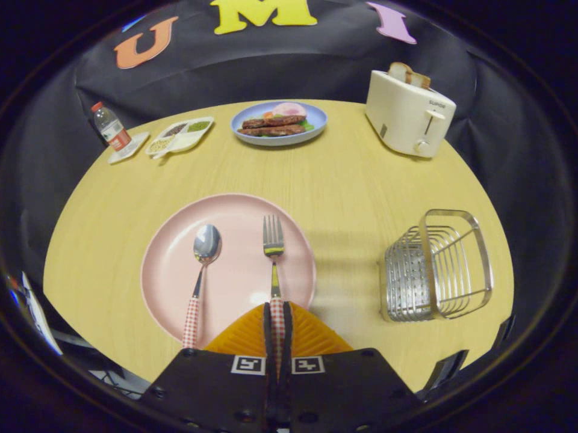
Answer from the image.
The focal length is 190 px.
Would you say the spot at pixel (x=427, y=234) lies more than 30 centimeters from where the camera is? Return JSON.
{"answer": false}
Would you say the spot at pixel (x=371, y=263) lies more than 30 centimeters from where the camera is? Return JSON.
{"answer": false}
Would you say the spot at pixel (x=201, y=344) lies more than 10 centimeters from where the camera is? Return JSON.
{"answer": true}
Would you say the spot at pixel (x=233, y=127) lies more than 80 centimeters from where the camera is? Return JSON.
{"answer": false}
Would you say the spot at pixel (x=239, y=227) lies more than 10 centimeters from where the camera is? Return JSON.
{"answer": true}
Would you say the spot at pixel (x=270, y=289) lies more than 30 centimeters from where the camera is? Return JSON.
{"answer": false}
